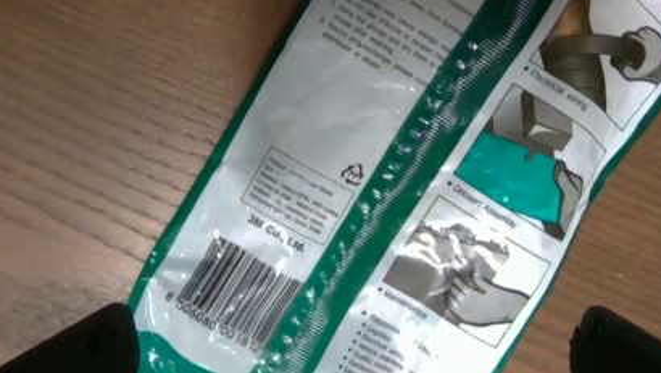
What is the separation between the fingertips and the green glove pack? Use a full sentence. The gap between the jaw tips and the green glove pack is about 10.8 centimeters.
